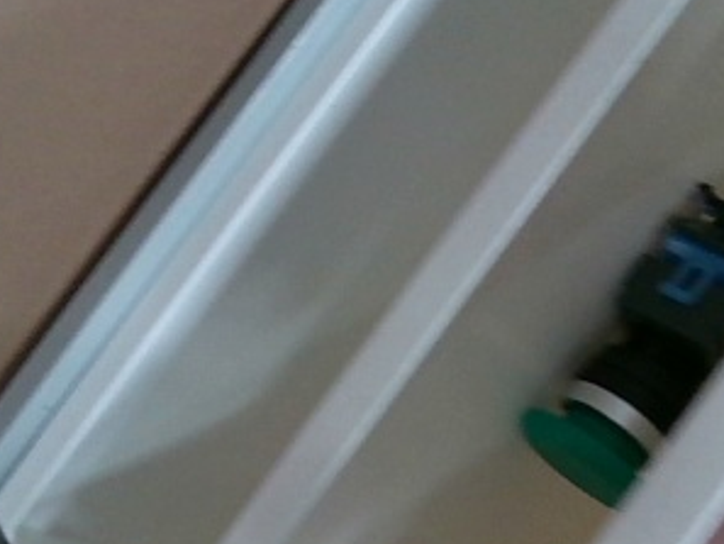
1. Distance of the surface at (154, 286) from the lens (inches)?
approx. 9.4 in
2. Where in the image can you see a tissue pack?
not in view
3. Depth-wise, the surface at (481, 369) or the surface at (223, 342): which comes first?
the surface at (481, 369)
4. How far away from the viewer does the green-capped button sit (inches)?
approx. 8.6 in
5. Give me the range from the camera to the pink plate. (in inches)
not visible
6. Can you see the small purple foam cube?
no
